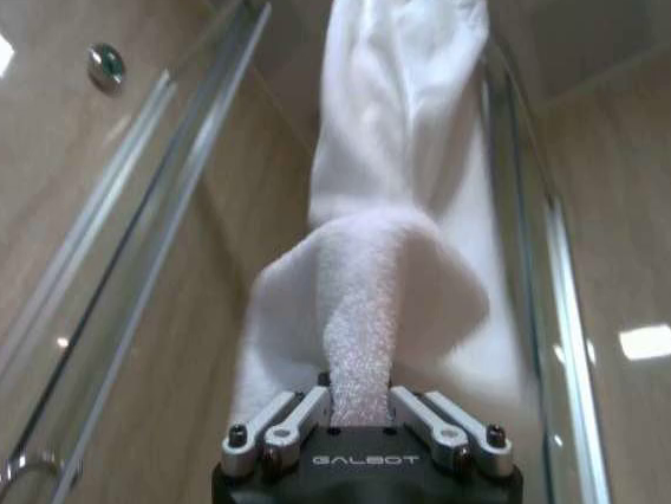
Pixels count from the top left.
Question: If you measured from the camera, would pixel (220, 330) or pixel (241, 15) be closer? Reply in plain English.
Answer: Pixel (241, 15) is nearer.

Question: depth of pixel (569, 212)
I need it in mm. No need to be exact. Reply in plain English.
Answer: Depth: 1084 millimeters.

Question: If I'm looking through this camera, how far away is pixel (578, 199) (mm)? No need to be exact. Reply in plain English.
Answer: Around 1084 millimeters.

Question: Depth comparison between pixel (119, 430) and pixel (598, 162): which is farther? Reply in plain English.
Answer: Probably pixel (598, 162).

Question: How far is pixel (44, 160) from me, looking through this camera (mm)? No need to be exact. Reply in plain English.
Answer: Approximately 877 millimeters.

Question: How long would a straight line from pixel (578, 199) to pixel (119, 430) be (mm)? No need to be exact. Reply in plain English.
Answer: Somewhere around 1278 millimeters.

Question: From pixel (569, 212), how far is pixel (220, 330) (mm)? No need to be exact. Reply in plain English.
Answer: Just about 1048 millimeters.

